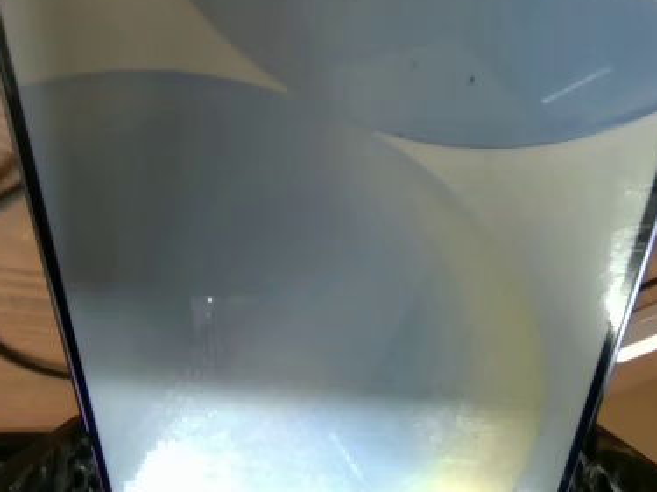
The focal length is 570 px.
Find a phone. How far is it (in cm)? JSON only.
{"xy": [353, 123], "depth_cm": 6.4}
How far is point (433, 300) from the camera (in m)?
0.07
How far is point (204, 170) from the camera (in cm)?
6.7
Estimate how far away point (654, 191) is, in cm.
6.5
